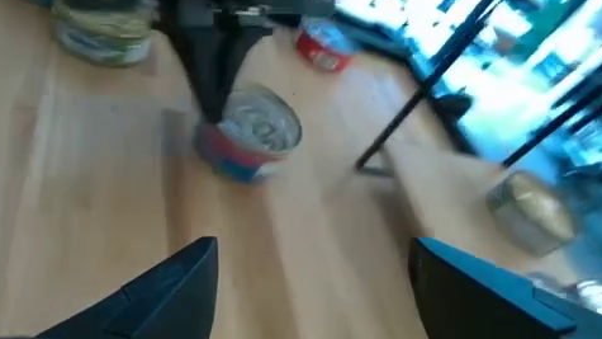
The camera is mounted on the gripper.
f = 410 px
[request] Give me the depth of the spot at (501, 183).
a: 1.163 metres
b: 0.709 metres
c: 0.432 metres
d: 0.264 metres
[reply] c: 0.432 metres
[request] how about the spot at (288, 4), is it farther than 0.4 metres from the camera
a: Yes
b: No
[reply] b: No
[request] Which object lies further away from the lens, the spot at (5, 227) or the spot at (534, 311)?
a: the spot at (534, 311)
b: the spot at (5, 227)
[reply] b: the spot at (5, 227)
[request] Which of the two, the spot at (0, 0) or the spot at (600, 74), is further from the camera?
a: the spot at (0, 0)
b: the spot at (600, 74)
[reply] b: the spot at (600, 74)
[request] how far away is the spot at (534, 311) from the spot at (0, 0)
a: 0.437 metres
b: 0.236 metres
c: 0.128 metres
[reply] a: 0.437 metres
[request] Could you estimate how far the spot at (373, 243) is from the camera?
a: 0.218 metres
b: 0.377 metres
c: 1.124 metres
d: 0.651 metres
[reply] b: 0.377 metres
